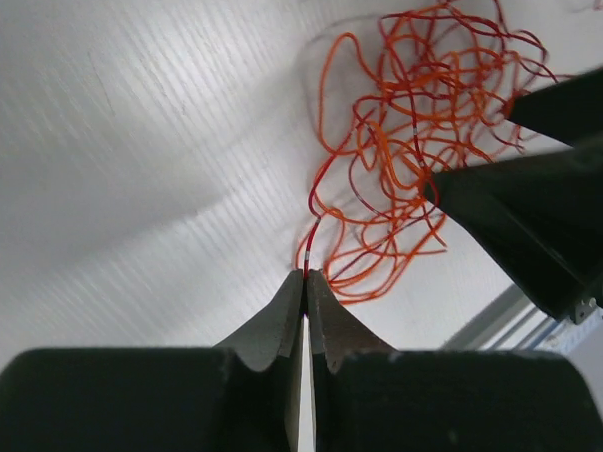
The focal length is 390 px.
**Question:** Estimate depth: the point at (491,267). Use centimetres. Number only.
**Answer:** 30.4

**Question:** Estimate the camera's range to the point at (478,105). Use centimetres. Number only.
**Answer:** 23.7

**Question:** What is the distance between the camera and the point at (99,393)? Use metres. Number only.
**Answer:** 0.031

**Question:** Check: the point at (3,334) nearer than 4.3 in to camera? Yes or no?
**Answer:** No

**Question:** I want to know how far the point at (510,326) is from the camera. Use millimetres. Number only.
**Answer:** 351

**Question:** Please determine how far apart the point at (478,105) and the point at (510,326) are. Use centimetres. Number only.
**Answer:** 21.7

